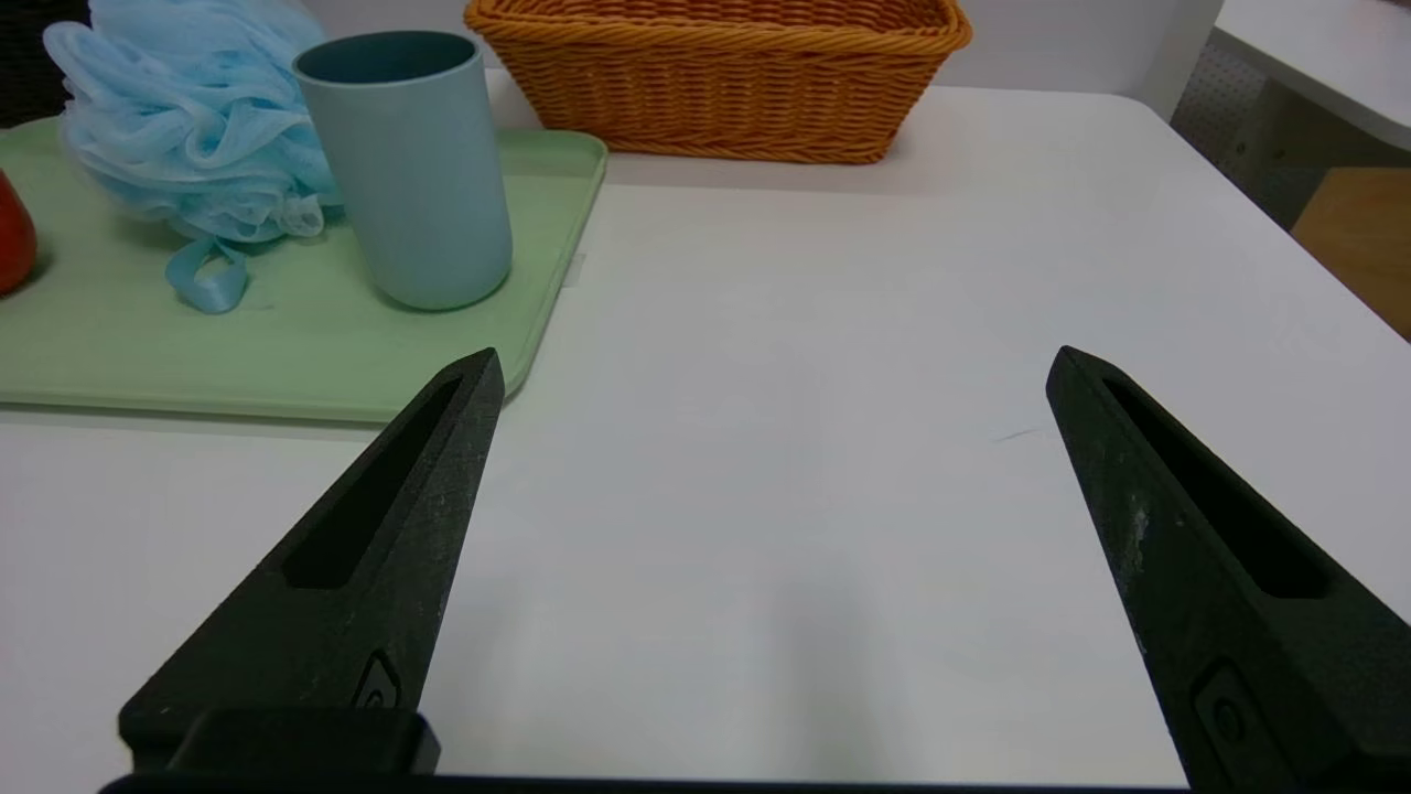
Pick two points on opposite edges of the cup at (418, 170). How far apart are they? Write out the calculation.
True span ≈ 6.4 cm
Endpoints: (338, 184), (499, 156)
Apparent span = √((499 − 338)² + (184 − 156)²) = 163 px
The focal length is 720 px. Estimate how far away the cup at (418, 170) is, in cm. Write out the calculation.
Distance = focal length × true span ÷ apparent span = 720 × 6.4 ÷ 163 = 28.3 cm
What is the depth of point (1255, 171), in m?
0.815
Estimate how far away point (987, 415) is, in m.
0.287
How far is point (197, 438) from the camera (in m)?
0.268
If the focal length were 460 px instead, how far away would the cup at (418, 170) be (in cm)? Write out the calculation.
Distance = focal length × true span ÷ apparent span = 460 × 6.4 ÷ 163 = 18.1 cm
